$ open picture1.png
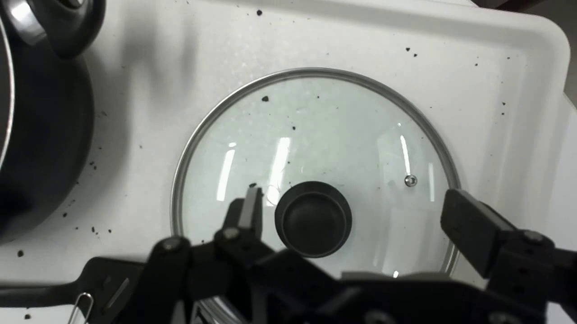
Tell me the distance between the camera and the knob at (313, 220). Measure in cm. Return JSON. {"result_cm": 27.6}
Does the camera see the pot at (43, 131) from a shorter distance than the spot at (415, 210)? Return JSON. {"result": true}
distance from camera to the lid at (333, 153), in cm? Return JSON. {"result_cm": 30.7}
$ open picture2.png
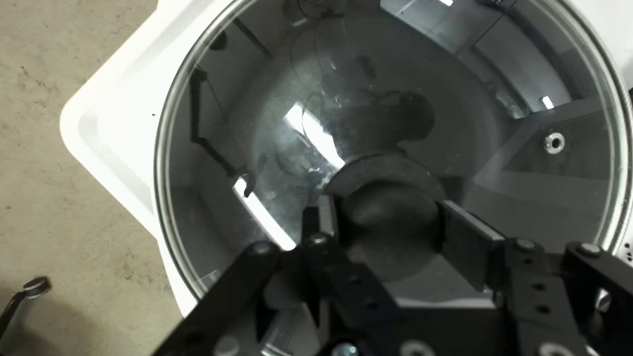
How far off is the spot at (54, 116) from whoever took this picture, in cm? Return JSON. {"result_cm": 124.5}
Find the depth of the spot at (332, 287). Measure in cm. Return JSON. {"result_cm": 9.7}
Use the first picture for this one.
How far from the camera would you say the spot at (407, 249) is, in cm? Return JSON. {"result_cm": 30.4}
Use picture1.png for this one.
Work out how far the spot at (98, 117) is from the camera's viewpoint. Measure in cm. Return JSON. {"result_cm": 31.9}
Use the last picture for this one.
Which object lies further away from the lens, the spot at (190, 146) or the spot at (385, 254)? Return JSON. {"result": "spot at (190, 146)"}
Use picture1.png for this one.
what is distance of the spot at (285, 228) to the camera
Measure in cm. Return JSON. {"result_cm": 27.8}
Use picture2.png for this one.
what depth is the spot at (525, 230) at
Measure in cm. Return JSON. {"result_cm": 21.2}
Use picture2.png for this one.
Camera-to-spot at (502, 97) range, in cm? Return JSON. {"result_cm": 22.0}
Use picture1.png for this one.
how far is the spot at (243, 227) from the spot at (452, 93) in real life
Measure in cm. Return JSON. {"result_cm": 25.8}
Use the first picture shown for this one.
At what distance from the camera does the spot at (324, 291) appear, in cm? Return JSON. {"result_cm": 8.4}
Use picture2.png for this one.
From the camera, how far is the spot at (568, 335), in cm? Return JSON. {"result_cm": 7.9}
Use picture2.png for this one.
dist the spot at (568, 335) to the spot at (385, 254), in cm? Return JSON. {"result_cm": 7.5}
